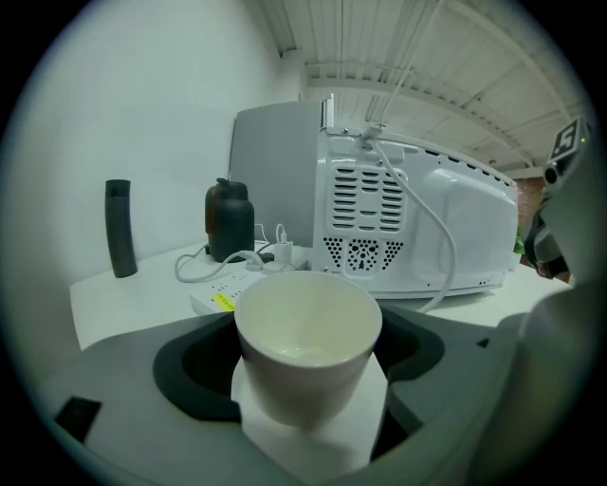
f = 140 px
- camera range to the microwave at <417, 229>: 0.161 meters
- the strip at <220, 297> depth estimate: 0.169 meters
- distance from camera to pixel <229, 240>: 0.339 meters
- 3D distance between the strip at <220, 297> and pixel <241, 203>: 0.258 meters
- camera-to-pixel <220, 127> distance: 0.544 meters
